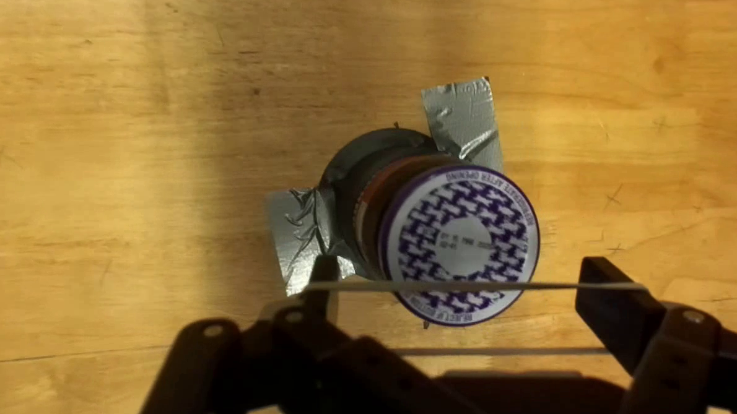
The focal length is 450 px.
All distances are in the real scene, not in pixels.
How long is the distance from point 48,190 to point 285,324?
24.2cm

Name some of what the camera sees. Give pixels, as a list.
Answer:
- rubber band (554, 286)

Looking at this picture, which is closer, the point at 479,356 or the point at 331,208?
the point at 331,208

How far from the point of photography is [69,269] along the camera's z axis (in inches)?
11.18

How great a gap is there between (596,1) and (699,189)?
0.533ft

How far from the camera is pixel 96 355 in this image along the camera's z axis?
11.46 inches

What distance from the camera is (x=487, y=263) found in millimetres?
178

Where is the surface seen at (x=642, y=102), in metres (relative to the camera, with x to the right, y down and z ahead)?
(0.200, -0.076, 0.330)

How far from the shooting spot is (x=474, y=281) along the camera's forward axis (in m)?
0.178

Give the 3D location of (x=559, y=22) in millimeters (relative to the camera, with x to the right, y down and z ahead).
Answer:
(132, -128, 314)

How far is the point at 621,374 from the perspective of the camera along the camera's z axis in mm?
354

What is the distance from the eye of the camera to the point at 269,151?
0.294 meters

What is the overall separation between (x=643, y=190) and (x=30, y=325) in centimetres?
42.6

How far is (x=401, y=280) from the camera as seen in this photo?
0.576 feet

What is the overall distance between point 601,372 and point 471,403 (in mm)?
325

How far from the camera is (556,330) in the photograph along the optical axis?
1.112 ft

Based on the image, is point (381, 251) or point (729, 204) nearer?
point (381, 251)
